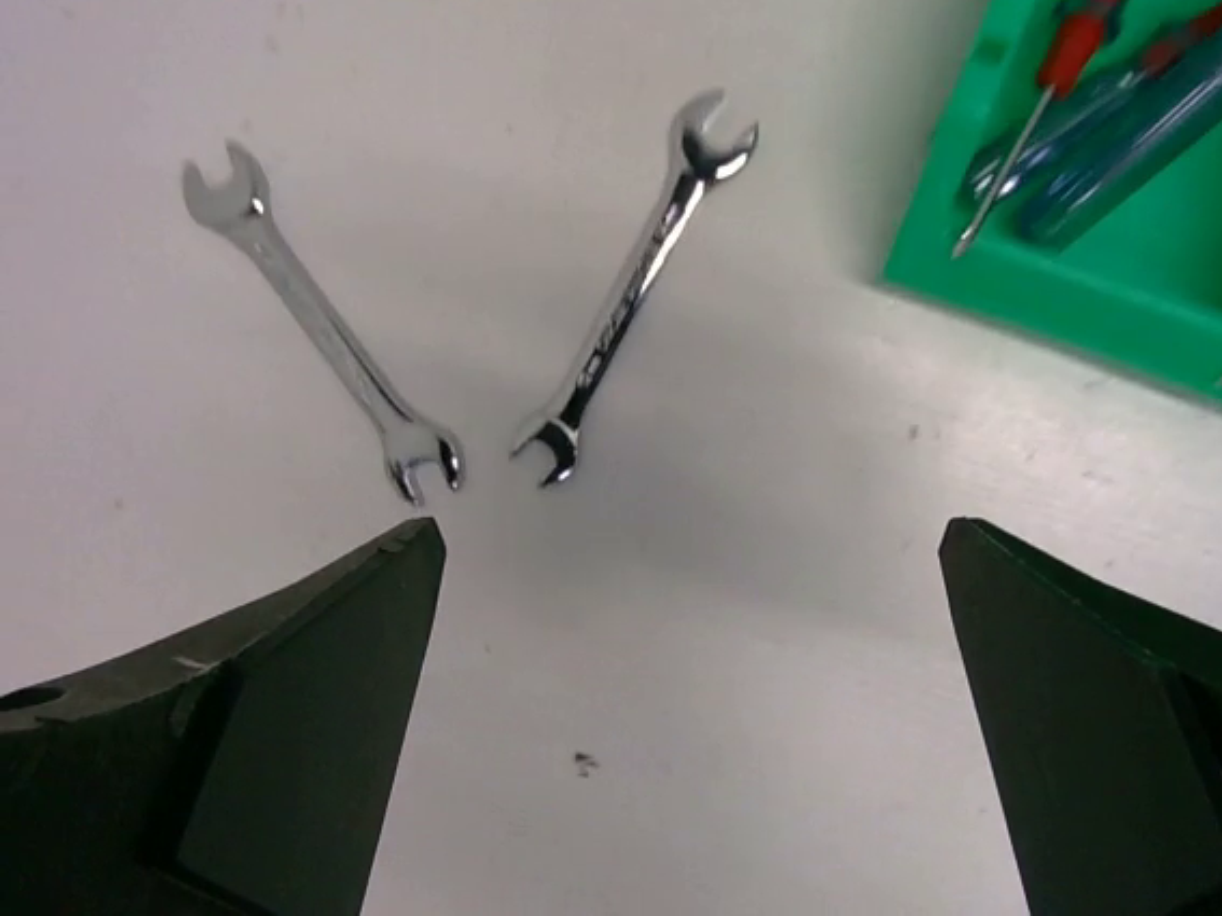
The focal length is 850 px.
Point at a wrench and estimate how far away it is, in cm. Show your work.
Position in the image: (231, 210)
Edges: (223, 186), (423, 464)
Span in pixels = √((423 − 223)² + (464 − 186)²) = 342 px
Real span ≈ 13.1 cm
Depth = focal length × real span / span in pixels = 850 × 13.1 / 342 = 32.6 cm
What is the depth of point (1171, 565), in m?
0.281
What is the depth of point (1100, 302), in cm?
24.2
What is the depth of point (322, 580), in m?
0.112
